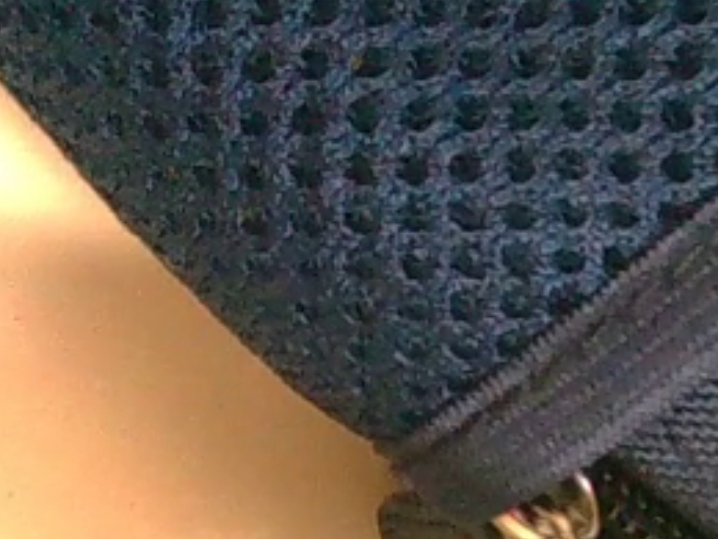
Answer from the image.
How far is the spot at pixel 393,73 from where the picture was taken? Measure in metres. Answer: approximately 0.070 m
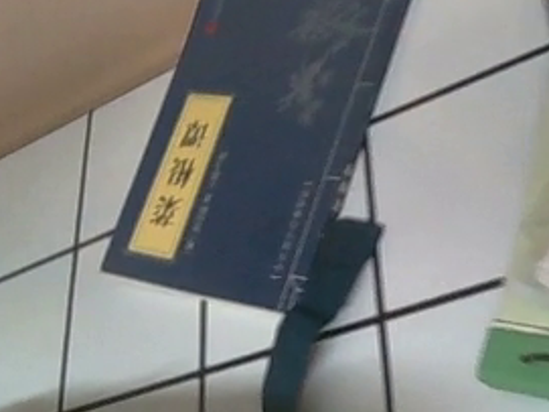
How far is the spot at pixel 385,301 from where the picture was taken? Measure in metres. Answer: approximately 0.337 m
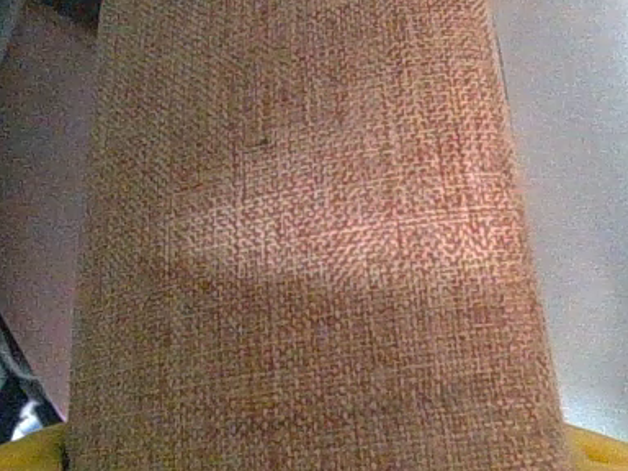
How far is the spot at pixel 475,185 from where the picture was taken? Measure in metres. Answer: approximately 0.067 m
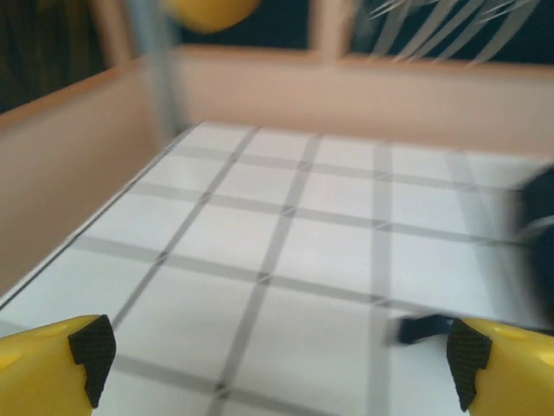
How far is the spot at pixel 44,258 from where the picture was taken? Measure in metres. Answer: approximately 0.324 m
